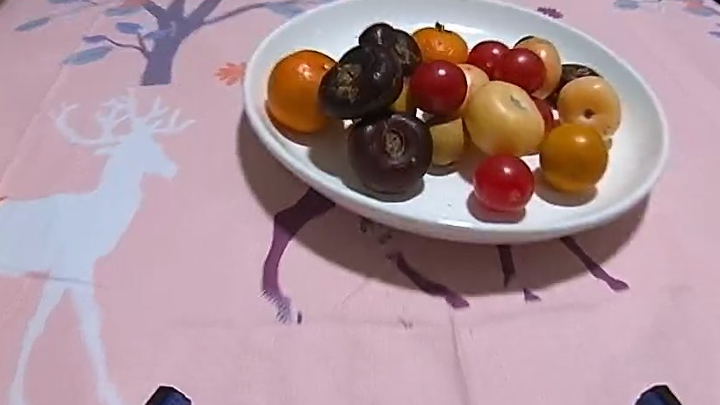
1. Quick check: is the red tomato at pixel (505, 182) narrow enough for fingers that open to 5.4 cm? Answer yes or no.
yes
2. What camera-frame translation would place the red tomato at pixel (505, 182) exactly where the white plate at pixel (442, 193) is (left/right, up/down, forward/back)? Round it.
left 3 cm, down 0 cm, forward 3 cm
